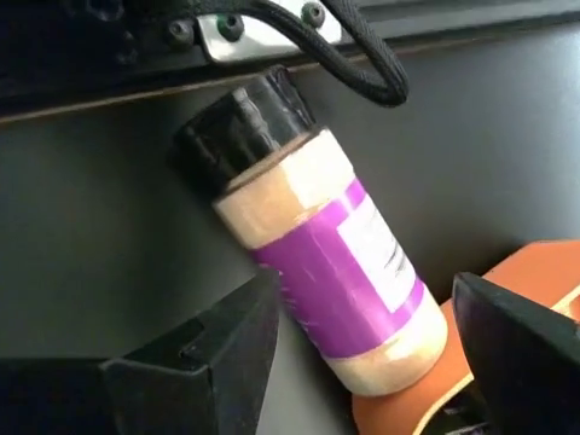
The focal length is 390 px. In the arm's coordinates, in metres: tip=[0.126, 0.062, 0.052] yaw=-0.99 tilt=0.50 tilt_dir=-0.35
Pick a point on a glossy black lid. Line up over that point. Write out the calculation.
Glossy black lid: pixel (247, 126)
Spot straight below the gripper: (329, 277)
Offset right in the image ≈ -0.024 m
Offset up in the image ≈ 0.048 m
Image right, in the arm's axes = (cos(yaw), sin(yaw)) = (cos(-0.99), sin(-0.99)) = (0.549, -0.836)
Image up, in the arm's axes = (-sin(yaw), cos(yaw)) = (0.836, 0.549)
Move = offset right × image right + offset up × image up = -0.024 × (0.549, -0.836) + 0.048 × (0.836, 0.549) = (0.027, 0.046) m
Target = tip + move = (0.126, 0.062) + (0.027, 0.046) = (0.153, 0.108) m
Length of the move = √(0.027² + 0.046²) = 0.053 m
Lined up before moving (within 0.02 m)? 0.053 ≥ 0.02, so no
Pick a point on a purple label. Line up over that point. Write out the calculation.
Purple label: pixel (354, 288)
Spot straight below the gripper: (329, 277)
Offset right in the image ≈ 0.009 m
Offset up in the image ≈ -0.003 m
Image right, in the arm's axes = (cos(yaw), sin(yaw)) = (cos(-0.99), sin(-0.99)) = (0.549, -0.836)
Image up, in the arm's axes = (-sin(yaw), cos(yaw)) = (0.836, 0.549)
Move = offset right × image right + offset up × image up = 0.009 × (0.549, -0.836) + (-0.003) × (0.836, 0.549) = (0.002, -0.009) m
Target = tip + move = (0.126, 0.062) + (0.002, -0.009) = (0.128, 0.053) m
Length of the move = √(0.002² + (-0.009)²) = 0.009 m
Lined up before moving (within 0.02 m)? 0.009 < 0.02, so yes
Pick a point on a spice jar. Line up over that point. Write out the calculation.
Spice jar: pixel (267, 162)
Spot straight below the gripper: (329, 277)
Offset right in the image ≈ -0.019 m
Offset up in the image ≈ 0.037 m
Image right, in the arm's axes = (cos(yaw), sin(yaw)) = (cos(-0.99), sin(-0.99)) = (0.549, -0.836)
Image up, in the arm's axes = (-sin(yaw), cos(yaw)) = (0.836, 0.549)
Move = offset right × image right + offset up × image up = -0.019 × (0.549, -0.836) + 0.037 × (0.836, 0.549) = (0.021, 0.036) m
Target = tip + move = (0.126, 0.062) + (0.021, 0.036) = (0.147, 0.098) m
Length of the move = √(0.021² + 0.036²) = 0.042 m
Lined up before moving (within 0.02 m)? 0.042 ≥ 0.02, so no
